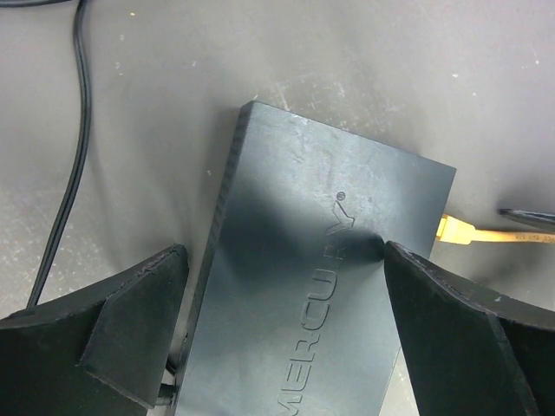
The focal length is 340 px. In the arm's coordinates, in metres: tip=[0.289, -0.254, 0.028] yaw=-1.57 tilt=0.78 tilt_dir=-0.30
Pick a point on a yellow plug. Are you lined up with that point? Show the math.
Yellow plug: pixel (455, 231)
Going straight down, the gripper lands at: (284, 252)
Gap right in the image ≈ 0.093 m
Gap up in the image ≈ 0.003 m
Image right, in the arm's axes = (cos(yaw), sin(yaw)) = (cos(-1.57), sin(-1.57)) = (0.001, -1.000)
Image up, in the arm's axes = (-sin(yaw), cos(yaw)) = (1.000, 0.001)
Move = gap right · image right + gap up · image up = 0.093 · (0.001, -1.000) + 0.003 · (1.000, 0.001) = (0.003, -0.093) m
Goal = tip + move = (0.289, -0.254) + (0.003, -0.093) = (0.292, -0.347) m
Length of the move = √(0.003² + (-0.093)²) = 0.093 m
Lined up (within 0.02 m)? 0.093 ≥ 0.02, so no
